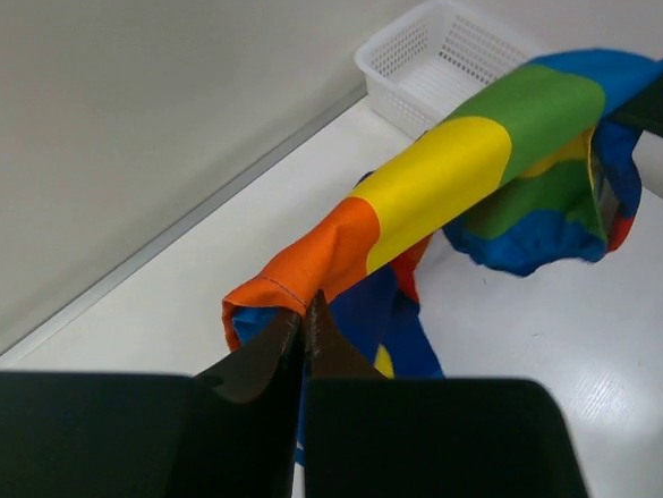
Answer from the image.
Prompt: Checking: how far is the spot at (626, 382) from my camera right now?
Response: 59.1 centimetres

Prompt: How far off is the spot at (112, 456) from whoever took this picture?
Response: 3.0 centimetres

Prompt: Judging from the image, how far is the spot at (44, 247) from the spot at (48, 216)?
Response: 4.6 centimetres

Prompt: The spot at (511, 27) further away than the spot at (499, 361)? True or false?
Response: true

